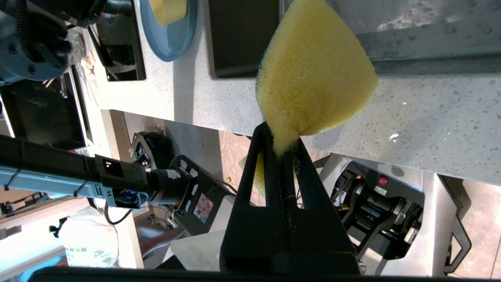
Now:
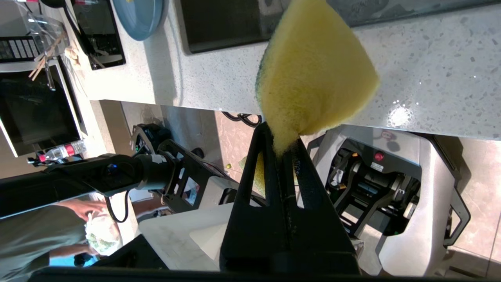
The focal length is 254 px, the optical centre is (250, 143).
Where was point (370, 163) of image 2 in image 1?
[374, 186]
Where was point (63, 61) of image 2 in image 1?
[77, 69]
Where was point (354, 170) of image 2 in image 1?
[357, 193]
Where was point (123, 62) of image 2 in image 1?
[143, 77]
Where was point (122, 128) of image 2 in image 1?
[123, 135]
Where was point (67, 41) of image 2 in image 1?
[84, 51]
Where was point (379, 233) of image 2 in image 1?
[380, 256]
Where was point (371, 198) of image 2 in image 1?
[373, 221]
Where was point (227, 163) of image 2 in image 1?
[227, 176]
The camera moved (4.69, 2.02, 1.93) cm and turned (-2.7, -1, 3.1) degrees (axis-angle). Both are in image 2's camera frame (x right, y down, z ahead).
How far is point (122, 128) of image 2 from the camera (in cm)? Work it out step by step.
In image 1: (123, 135)
Lens distortion: small
With the camera's turn undone = (123, 135) rotated by (2.7, 1, -3.1) degrees = (128, 130)
Parallax in x = 128 - 122 = 6 px, too small to triangulate
Estimated depth ≈ 326.4 cm
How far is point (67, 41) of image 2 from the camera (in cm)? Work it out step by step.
In image 1: (84, 51)
Lens distortion: small
With the camera's turn undone = (84, 51) rotated by (2.7, 1, -3.1) degrees = (82, 47)
Parallax in x = 82 - 67 = 15 px
Pixels from centre = 82 - 250 = -168 px
Depth = (focal length · move right - pixels from centre · move ahead) / parallax = (254 · 4.69 - (-168) · 1.93) / 15 = (1191.26 - (-324.24)) / 15 = 1515.5 / 15 = 101.0 cm
